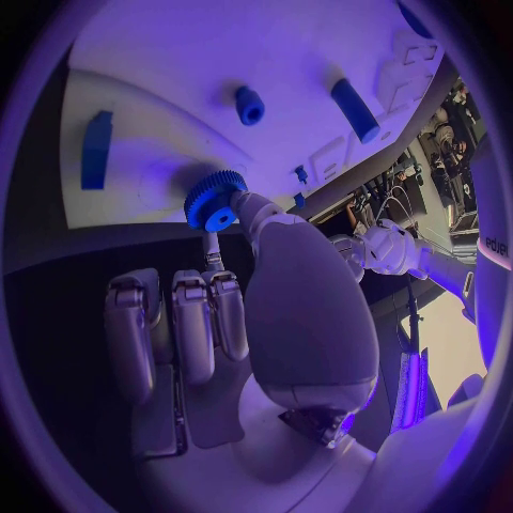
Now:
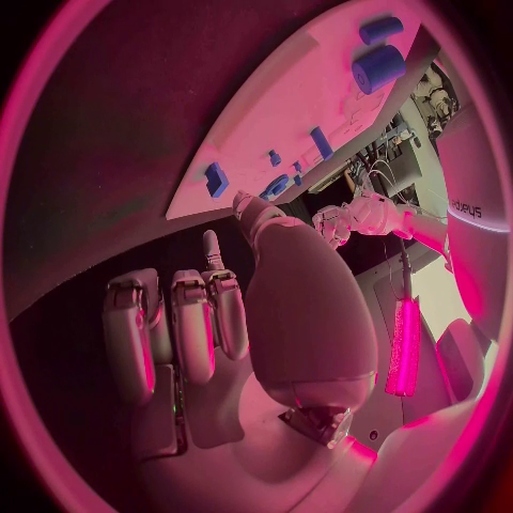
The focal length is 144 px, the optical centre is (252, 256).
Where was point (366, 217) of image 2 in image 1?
[387, 252]
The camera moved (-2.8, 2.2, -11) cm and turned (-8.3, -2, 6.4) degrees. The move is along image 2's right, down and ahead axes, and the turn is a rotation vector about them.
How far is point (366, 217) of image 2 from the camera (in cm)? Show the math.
Same point in image 1: (387, 252)
Lens distortion: too large to triangulate
Estimated depth ≈ 32.3 cm
